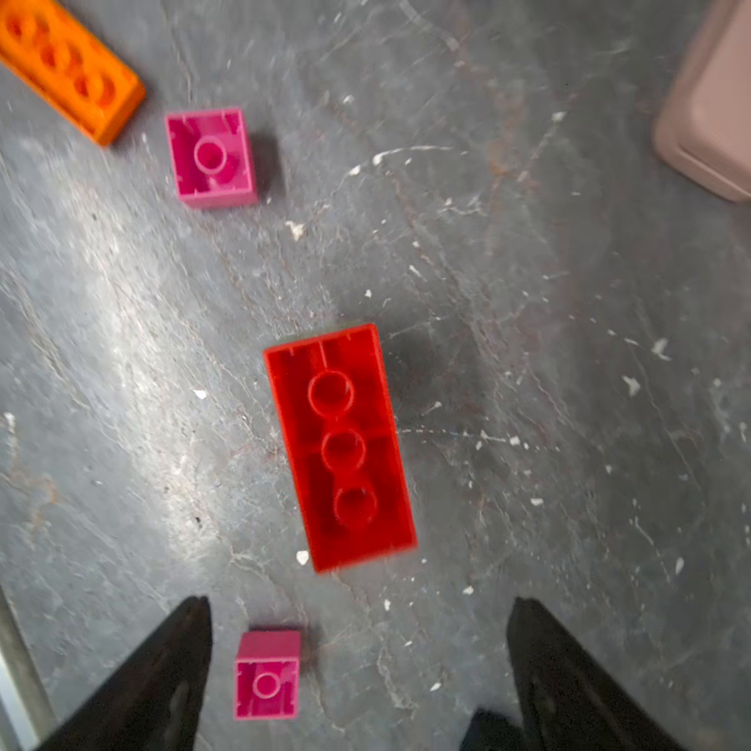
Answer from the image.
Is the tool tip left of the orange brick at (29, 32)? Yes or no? no
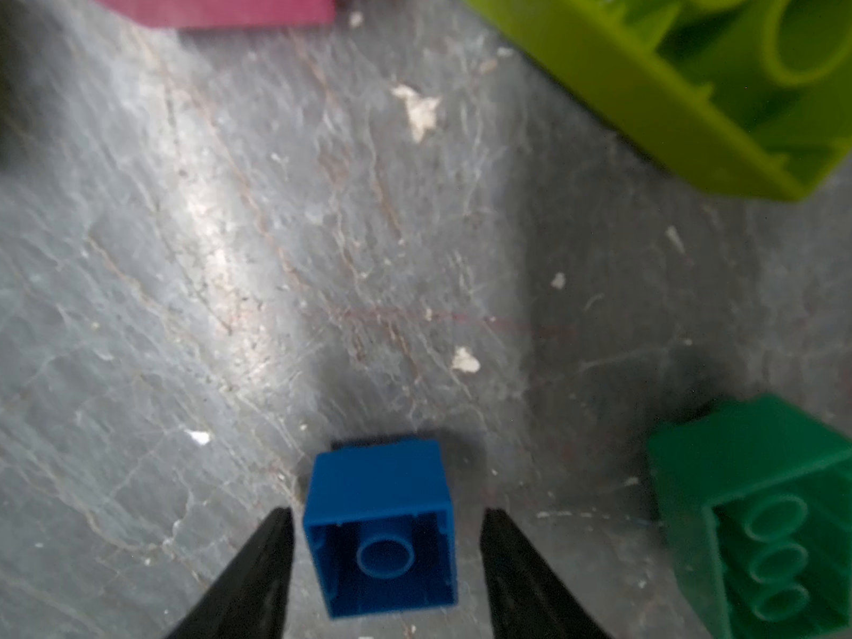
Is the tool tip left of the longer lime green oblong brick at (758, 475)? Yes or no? yes
